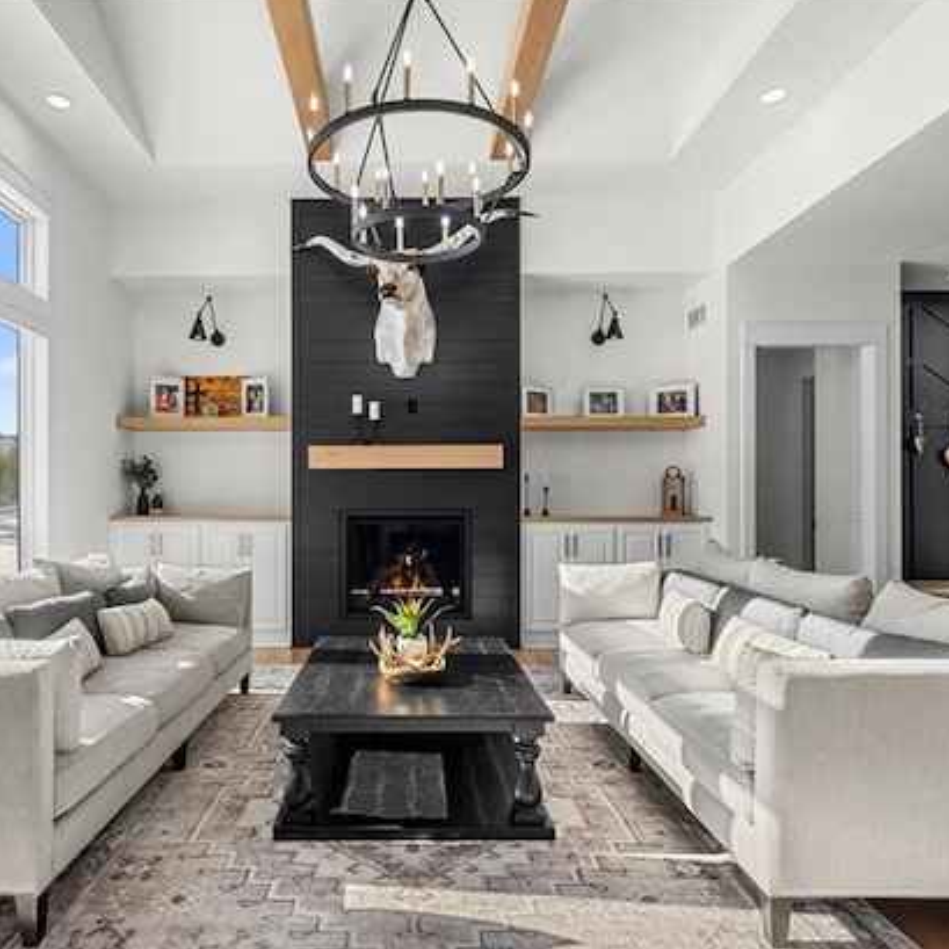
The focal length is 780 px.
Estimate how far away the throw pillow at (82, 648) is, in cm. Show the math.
Opposite edges: (61, 627), (100, 668)
Physical size ≈ 22.6 cm
Apparent size = √((100 - 61)² + (668 - 627)²) = 57 px
Depth = focal length · physical size / apparent size = 780 · 22.6 / 57 = 309.3 cm
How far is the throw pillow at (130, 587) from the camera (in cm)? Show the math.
Opposite edges: (103, 596), (156, 581)
Physical size ≈ 27.2 cm
Apparent size = √((156 - 103)² + (596 - 581)²) = 55 px
Depth = focal length · physical size / apparent size = 780 · 27.2 / 55 = 385.7 cm
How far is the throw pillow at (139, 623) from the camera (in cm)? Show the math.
Opposite edges: (101, 635), (170, 618)
Physical size ≈ 32.8 cm
Apparent size = √((170 - 101)² + (635 - 618)²) = 71 px
Depth = focal length · physical size / apparent size = 780 · 32.8 / 71 = 360.3 cm
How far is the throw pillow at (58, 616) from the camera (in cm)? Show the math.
Opposite edges: (5, 612), (96, 618)
Physical size ≈ 37.4 cm
Apparent size = √((96 - 5)² + (618 - 612)²) = 91 px
Depth = focal length · physical size / apparent size = 780 · 37.4 / 91 = 320.6 cm
